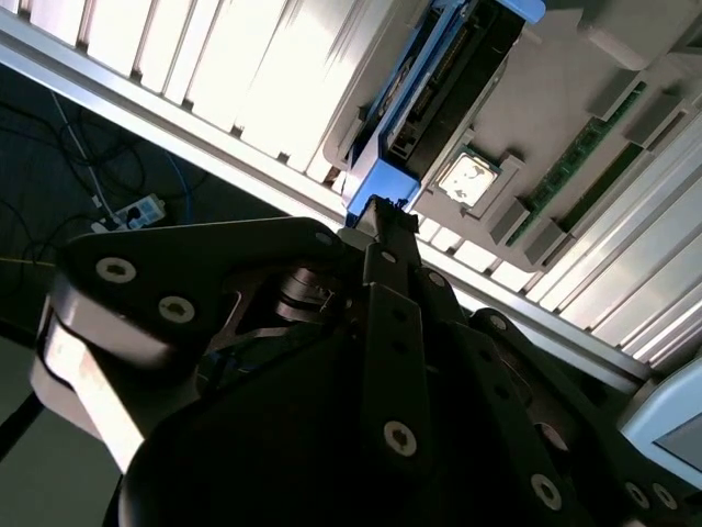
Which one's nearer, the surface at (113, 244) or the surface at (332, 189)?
The surface at (113, 244) is in front.
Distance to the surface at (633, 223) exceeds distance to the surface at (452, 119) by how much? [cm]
Depth difference is 18.1 centimeters.
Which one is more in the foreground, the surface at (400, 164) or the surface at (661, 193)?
Looks like the surface at (400, 164).
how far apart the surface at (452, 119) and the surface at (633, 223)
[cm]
I'd say 26.4 centimeters.
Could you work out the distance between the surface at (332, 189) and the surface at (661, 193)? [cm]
It comes to 25.8 centimeters.
